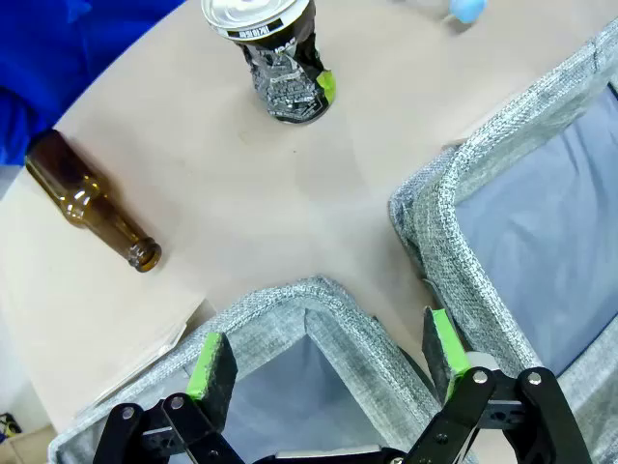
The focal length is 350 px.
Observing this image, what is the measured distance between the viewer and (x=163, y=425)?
89mm

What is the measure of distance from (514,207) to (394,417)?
17.5 cm

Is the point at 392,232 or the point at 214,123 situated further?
the point at 214,123

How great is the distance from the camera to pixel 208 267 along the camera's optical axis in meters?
0.262

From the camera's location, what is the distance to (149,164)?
280 millimetres

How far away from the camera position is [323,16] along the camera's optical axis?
0.269m

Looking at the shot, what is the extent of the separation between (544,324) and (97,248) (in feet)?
1.242

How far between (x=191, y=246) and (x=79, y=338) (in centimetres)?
15.7

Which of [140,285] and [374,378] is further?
[140,285]

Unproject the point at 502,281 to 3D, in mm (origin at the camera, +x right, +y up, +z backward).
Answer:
(137, -31, -223)

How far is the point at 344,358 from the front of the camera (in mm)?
233

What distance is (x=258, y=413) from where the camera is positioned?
24.2 cm

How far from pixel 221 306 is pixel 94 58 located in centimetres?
29.9

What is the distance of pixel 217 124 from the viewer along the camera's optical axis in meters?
0.273

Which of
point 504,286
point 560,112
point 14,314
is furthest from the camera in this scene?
point 14,314

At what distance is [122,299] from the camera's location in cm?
27.2

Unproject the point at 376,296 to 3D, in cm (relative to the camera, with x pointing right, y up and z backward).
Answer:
(4.6, -4.1, -24.1)
